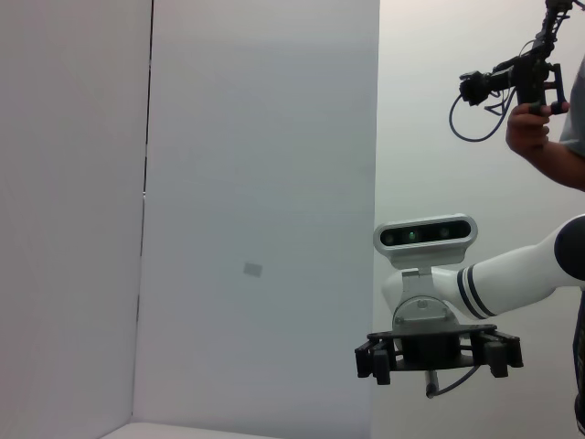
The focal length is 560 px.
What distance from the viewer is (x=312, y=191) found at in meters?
0.971

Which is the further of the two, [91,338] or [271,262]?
[271,262]

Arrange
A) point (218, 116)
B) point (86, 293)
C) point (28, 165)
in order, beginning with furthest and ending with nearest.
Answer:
point (218, 116), point (86, 293), point (28, 165)

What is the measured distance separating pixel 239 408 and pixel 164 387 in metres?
0.133

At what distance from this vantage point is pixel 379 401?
162.4cm

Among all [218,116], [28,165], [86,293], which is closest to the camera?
[28,165]

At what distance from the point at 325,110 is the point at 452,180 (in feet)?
2.504

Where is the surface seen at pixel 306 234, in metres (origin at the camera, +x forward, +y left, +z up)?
(0.972, -0.035, -0.022)

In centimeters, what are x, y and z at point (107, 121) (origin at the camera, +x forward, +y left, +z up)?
(83.9, 26.8, 15.1)

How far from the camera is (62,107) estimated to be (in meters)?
0.733

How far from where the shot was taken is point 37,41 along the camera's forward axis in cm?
68.2

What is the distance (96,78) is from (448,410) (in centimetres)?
131.8

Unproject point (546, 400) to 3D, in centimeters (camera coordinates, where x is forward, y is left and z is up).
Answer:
(158.1, -73.0, -50.2)

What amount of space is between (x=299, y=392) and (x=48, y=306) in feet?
1.508

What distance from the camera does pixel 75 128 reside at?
761 mm

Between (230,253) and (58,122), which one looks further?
(230,253)

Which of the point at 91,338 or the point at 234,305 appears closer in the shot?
the point at 91,338

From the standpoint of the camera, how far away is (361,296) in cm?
97.6

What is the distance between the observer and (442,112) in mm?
1613

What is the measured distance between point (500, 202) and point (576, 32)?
50.1 cm

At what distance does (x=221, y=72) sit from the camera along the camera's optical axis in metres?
0.961

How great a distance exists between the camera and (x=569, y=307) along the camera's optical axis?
5.175 ft

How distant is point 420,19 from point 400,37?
7.7cm
